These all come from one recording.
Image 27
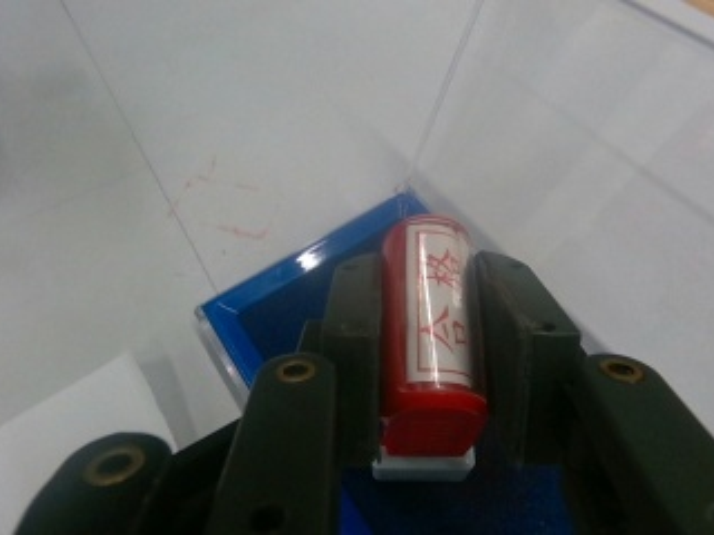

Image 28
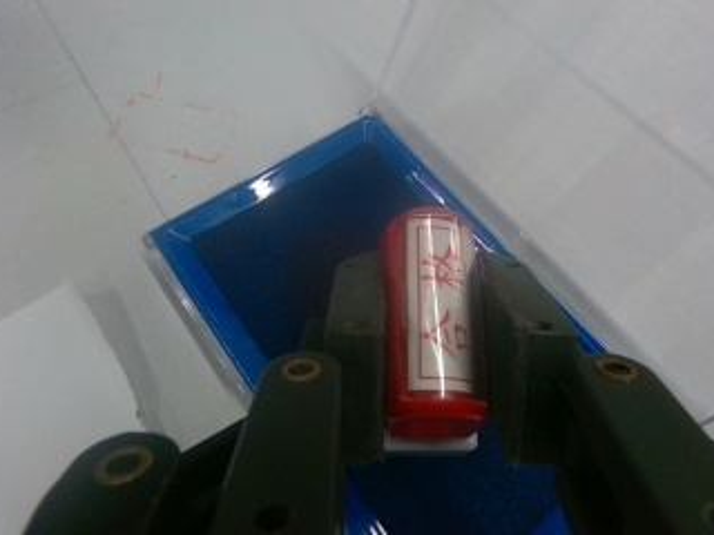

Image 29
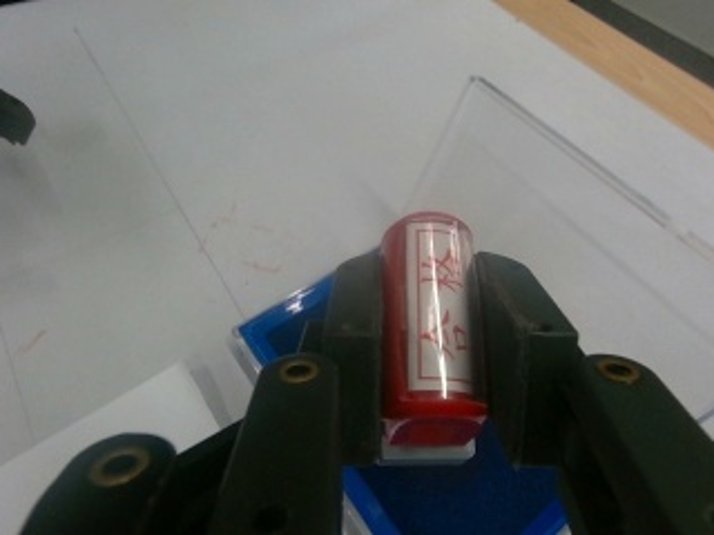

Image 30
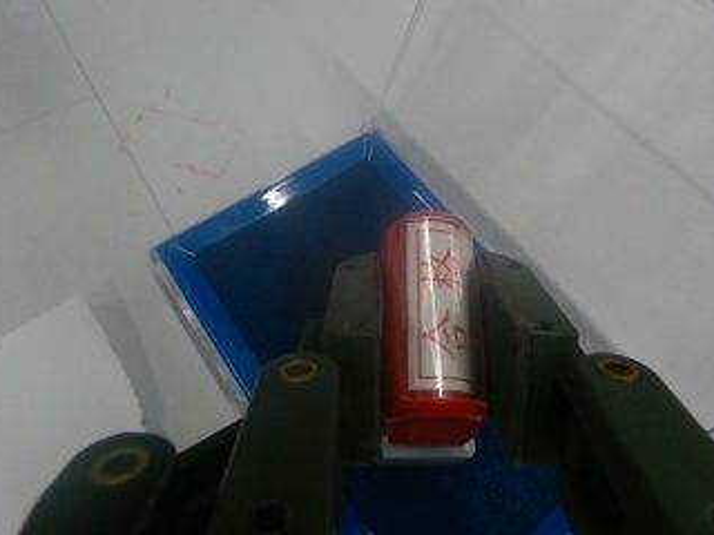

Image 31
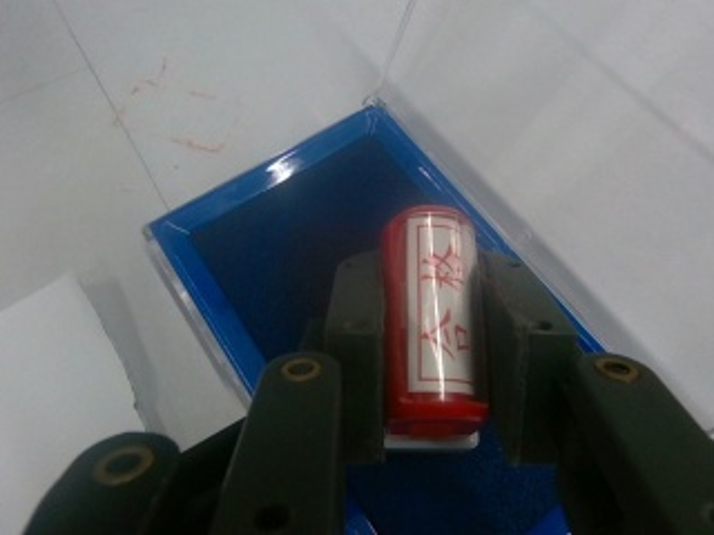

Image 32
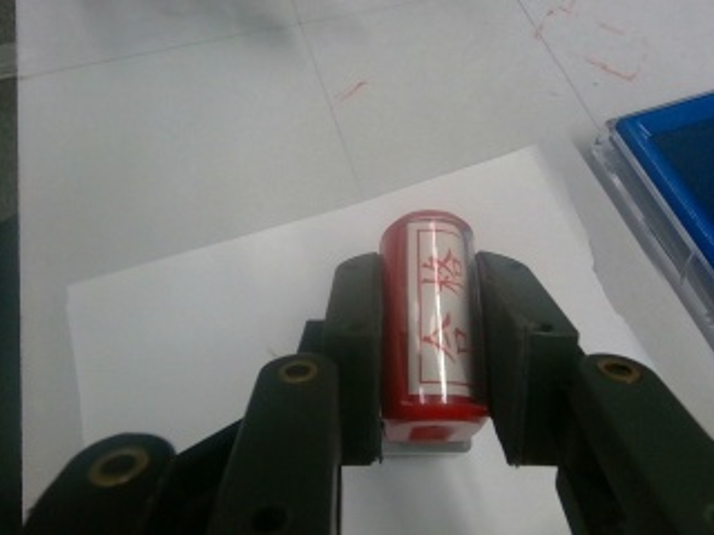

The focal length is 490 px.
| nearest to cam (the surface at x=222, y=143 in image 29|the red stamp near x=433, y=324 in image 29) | the red stamp near x=433, y=324 in image 29 |
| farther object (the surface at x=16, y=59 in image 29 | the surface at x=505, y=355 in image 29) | the surface at x=16, y=59 in image 29 |
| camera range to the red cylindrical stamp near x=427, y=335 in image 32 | 3.4 inches |
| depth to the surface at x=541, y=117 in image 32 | 6.9 inches |
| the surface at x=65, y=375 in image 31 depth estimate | 5.3 inches |
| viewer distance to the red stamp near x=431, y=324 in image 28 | 3.5 inches |
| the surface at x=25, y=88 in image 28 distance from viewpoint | 7.5 inches |
